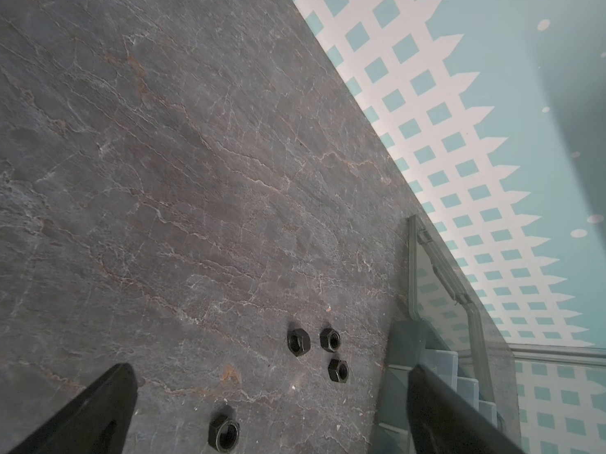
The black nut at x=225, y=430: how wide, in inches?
1.0 inches
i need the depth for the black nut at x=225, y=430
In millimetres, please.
212 millimetres
